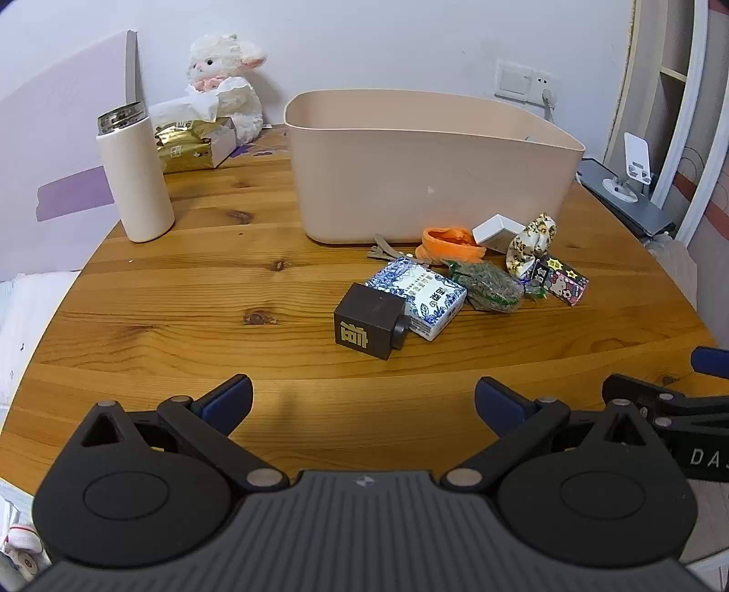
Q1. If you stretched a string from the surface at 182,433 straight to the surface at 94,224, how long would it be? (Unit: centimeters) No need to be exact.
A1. 82 cm

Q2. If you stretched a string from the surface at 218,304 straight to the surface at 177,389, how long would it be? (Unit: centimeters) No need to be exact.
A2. 8 cm

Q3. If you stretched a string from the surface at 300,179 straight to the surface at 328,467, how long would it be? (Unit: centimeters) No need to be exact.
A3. 22 cm

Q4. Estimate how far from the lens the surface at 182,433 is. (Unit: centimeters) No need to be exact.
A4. 7 cm

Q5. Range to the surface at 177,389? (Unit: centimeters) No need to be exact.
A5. 20 cm

